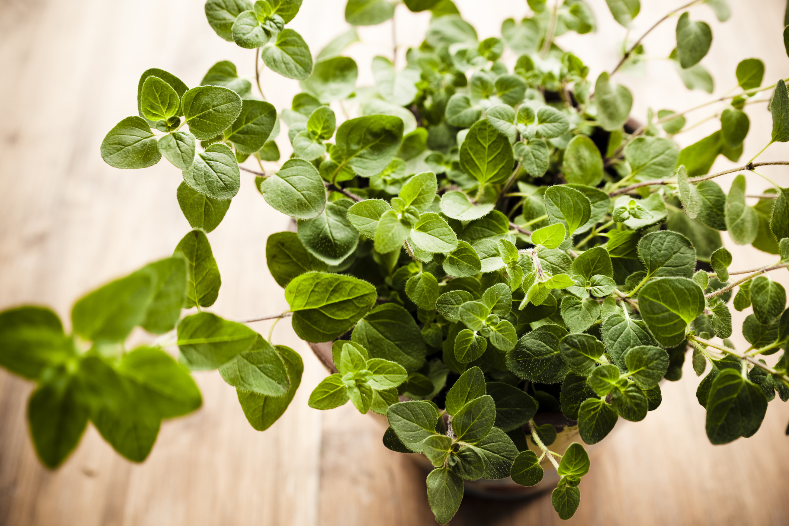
Tell me the distance from the camera to the terracotta pot at column 487, row 483. Answer in a sentence.
In this image, the depth of the terracotta pot at column 487, row 483 is roughly 0.254 m.
From this vantage point, how far off is the green leaf at column 57, row 419? Answer in a sentence.
The range from the camera to the green leaf at column 57, row 419 is 0.124 m.
How far would I have to move to get from the terracotta pot at column 487, row 483 to the green leaf at column 57, row 419 in a straight line? Answer in a sentence.
A straight line from the terracotta pot at column 487, row 483 to the green leaf at column 57, row 419 would be 0.179 m long.
